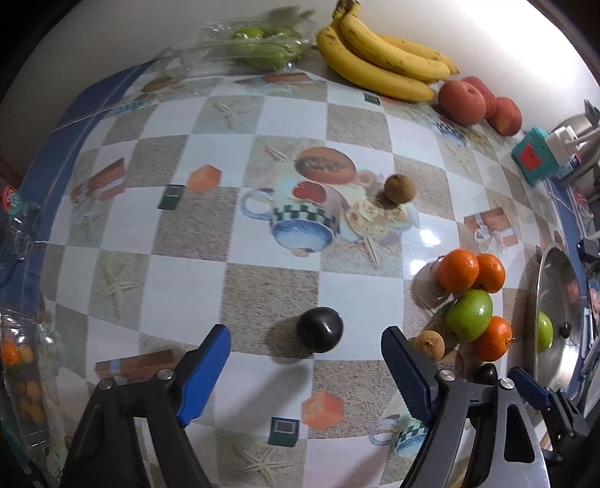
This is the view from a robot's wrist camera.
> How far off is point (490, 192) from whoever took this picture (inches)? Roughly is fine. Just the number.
8
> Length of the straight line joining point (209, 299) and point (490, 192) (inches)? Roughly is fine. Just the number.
13
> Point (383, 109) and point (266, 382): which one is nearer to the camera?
point (266, 382)
